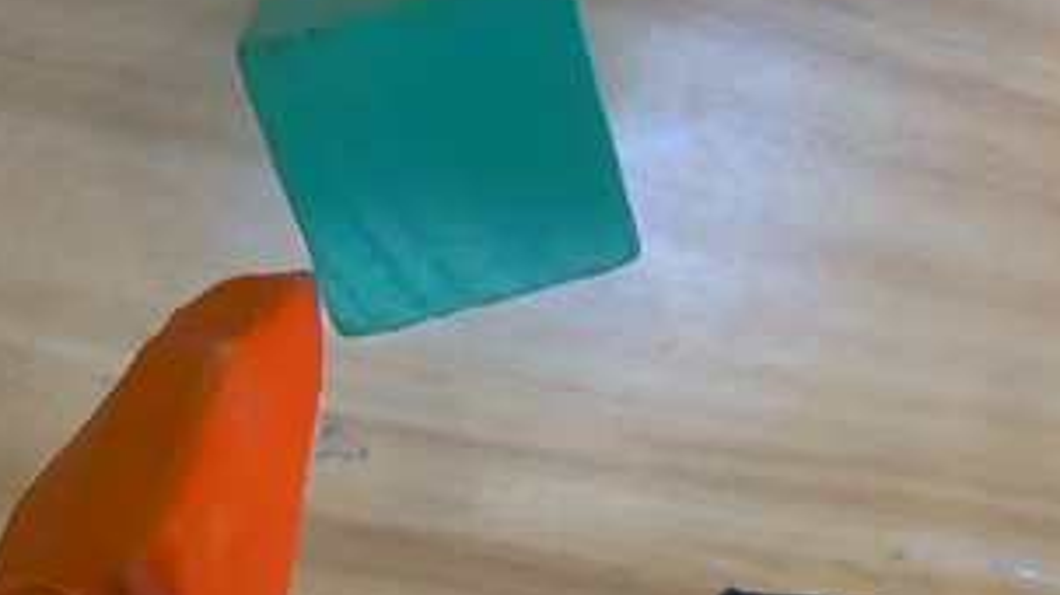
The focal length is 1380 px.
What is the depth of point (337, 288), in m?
0.173
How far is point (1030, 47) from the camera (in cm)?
21.4
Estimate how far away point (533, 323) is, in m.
0.223
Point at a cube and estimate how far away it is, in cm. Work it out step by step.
Pixel: (435, 120)
Endpoints: (273, 167), (597, 80)
Span in pixels = √((597 - 273)² + (167 - 80)²) = 335 px
True span ≈ 4.0 cm
Depth = focal length × true span / span in pixels = 1380 × 4.0 / 335 = 16.5 cm
